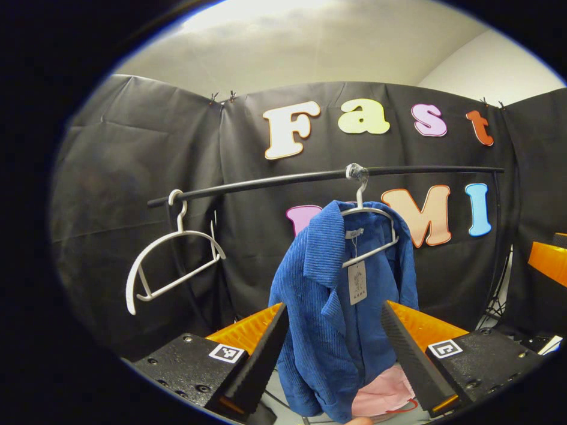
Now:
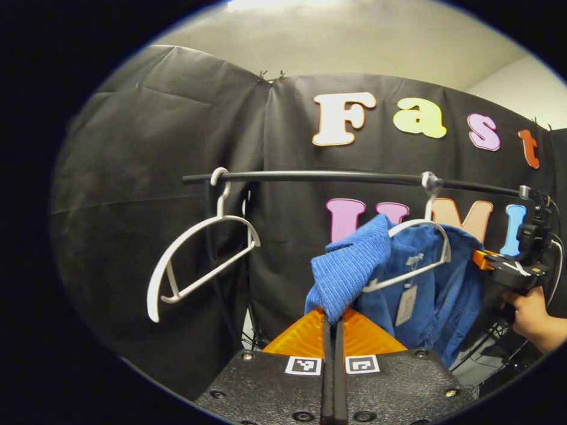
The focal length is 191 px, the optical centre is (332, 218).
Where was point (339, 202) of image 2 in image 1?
[298, 209]
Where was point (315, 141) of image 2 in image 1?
[267, 155]
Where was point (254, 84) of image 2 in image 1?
[207, 107]
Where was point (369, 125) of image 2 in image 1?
[316, 132]
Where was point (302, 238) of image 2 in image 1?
[270, 250]
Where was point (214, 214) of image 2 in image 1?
[175, 230]
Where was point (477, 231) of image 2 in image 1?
[438, 215]
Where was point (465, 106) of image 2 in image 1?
[408, 99]
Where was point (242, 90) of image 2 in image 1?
[195, 115]
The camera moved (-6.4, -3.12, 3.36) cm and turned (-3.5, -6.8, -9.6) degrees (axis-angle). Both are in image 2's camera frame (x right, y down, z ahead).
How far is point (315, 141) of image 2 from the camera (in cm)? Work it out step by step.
In image 1: (267, 155)
Lens distortion: too large to triangulate
Depth ~ 75.2 cm
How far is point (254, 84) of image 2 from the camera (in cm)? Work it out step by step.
In image 1: (207, 107)
Lens distortion: too large to triangulate
Depth ~ 70.6 cm
